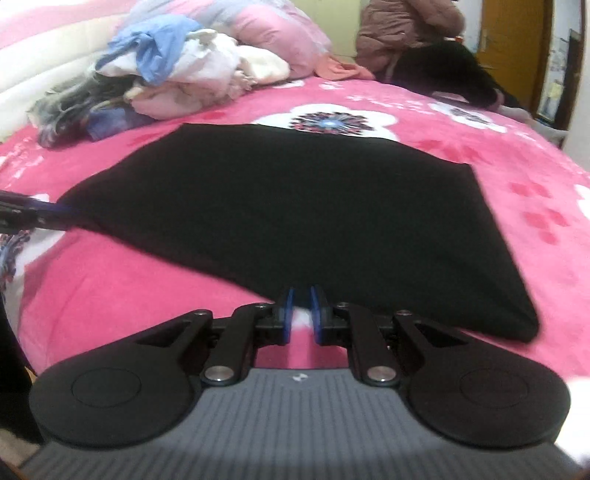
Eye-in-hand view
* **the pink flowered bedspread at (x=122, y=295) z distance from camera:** 0.159 m
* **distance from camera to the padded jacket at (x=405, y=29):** 0.705 m
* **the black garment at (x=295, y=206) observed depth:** 0.236 m
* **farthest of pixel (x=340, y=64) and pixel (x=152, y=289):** pixel (x=340, y=64)
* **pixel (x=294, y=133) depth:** 0.374 m
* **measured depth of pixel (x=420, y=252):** 0.189 m
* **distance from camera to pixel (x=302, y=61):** 0.719 m
